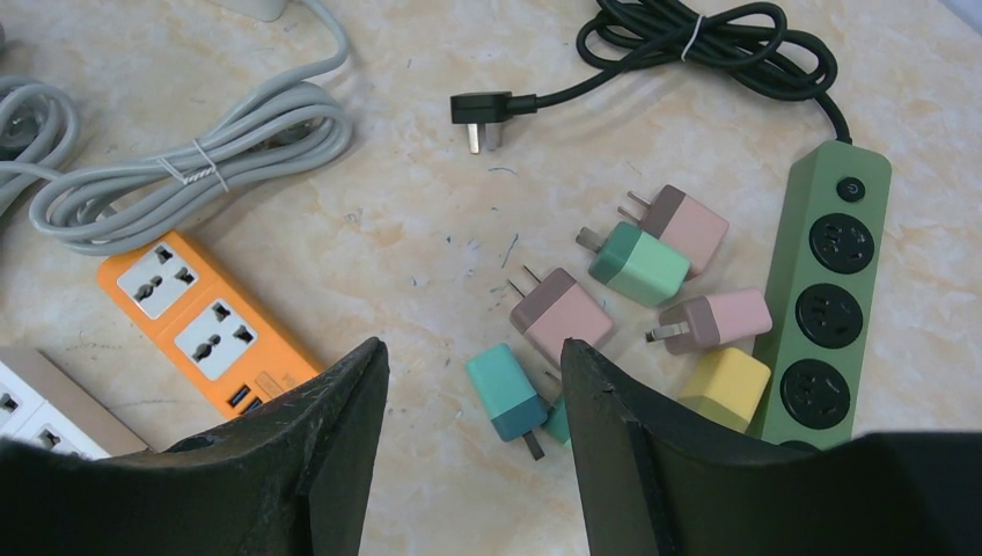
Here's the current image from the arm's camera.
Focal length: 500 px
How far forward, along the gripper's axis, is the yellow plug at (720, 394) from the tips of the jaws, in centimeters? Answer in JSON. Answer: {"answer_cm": 3.9}
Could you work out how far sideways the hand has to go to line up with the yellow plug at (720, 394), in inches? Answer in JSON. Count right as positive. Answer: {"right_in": 4.8}
